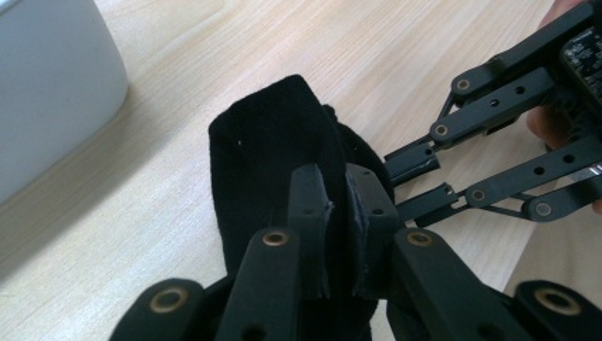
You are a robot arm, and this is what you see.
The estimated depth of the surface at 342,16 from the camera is 209 mm.
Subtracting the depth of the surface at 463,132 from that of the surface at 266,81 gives 41 mm.
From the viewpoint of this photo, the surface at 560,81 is 128 mm away.
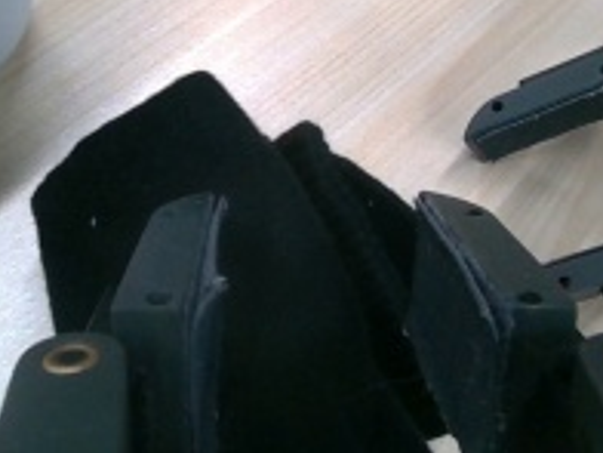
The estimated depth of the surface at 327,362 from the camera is 133 mm.
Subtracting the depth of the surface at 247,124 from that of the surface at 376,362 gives -28 mm.
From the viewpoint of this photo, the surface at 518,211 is 200 mm away.
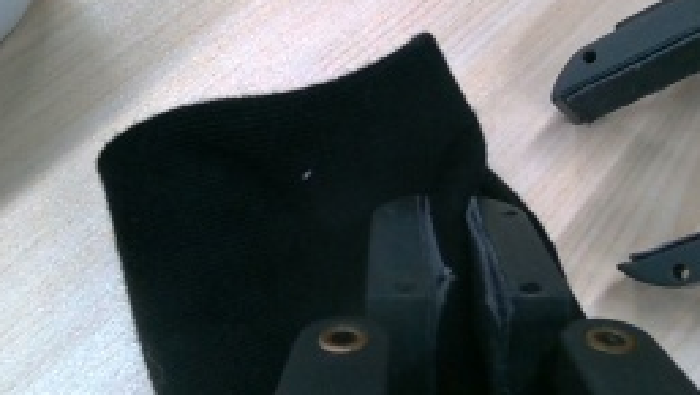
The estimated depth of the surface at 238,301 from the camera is 106 mm.
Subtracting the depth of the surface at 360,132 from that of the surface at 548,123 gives 34 mm.
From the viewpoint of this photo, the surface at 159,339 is 100 mm away.
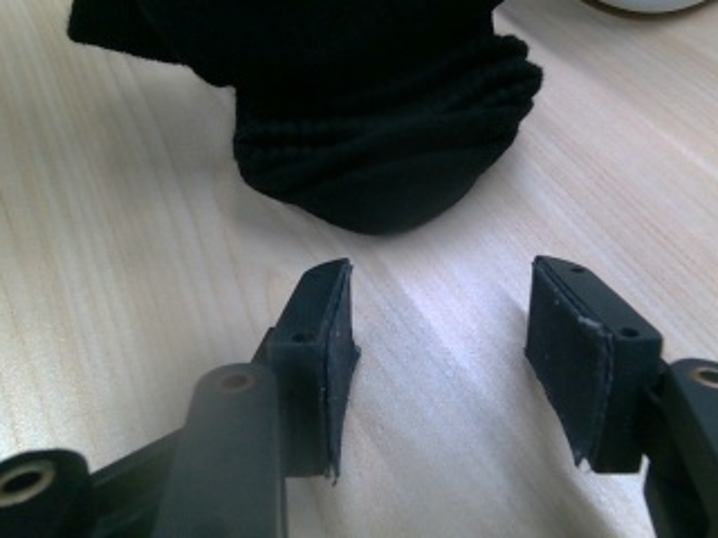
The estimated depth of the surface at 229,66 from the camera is 111 mm.
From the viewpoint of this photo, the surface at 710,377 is 62 mm away.
